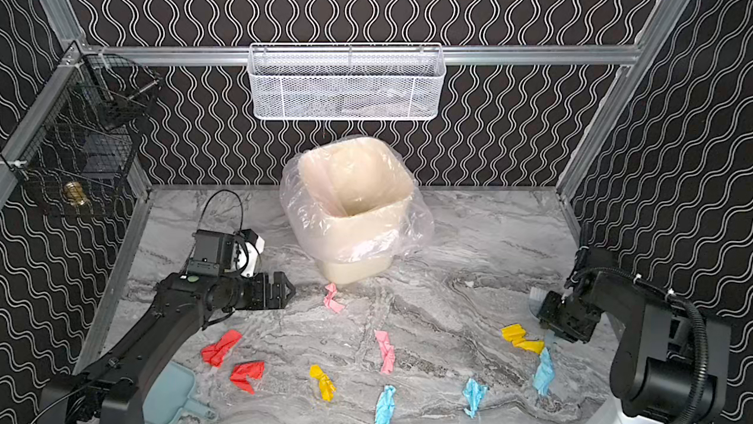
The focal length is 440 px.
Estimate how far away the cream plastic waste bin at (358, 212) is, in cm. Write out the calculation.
Physical size ≈ 20.0 cm
Endpoints: (307, 212), (410, 212)
Apparent size = 410 − 307 = 103 px
Distance = focal length × physical size / apparent size = 440 × 20.0 / 103 = 85.4 cm
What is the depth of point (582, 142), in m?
1.138
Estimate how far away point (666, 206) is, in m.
0.878
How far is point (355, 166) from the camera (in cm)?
98.8
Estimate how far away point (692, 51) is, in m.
0.829
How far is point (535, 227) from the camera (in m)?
1.152
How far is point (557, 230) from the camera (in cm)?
114.1
